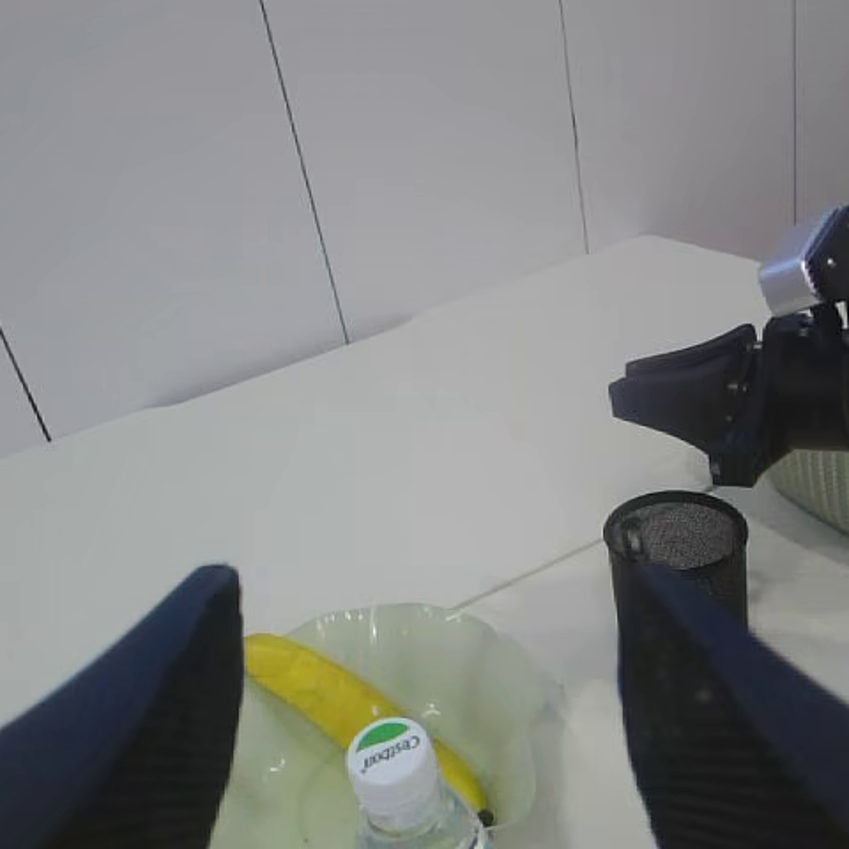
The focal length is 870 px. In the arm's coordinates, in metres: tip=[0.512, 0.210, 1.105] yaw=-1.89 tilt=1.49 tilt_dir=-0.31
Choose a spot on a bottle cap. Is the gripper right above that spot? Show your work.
Bottle cap: at (393, 761)
Spot straight below the gripper: below the picture
Offset right in the picture ≈ -0.038 m
Offset up in the picture ≈ 0.131 m
Picture right, in the arm's axes = (cos(yaw), sin(yaw)) = (cos(-1.89), sin(-1.89)) = (-0.314, -0.949)
Picture up, in the arm's axes = (-sin(yaw), cos(yaw)) = (0.949, -0.314)
Move = offset right × picture right + offset up × picture up = -0.038 × (-0.314, -0.949) + 0.131 × (0.949, -0.314) = (0.136, -0.005) m
Target = tip + move = (0.512, 0.210) + (0.136, -0.005) = (0.648, 0.205) m
Distance to move = √(0.136² + (-0.005)²) = 0.136 m
Lined up (within 0.02 m)? 0.136 ≥ 0.02, so no
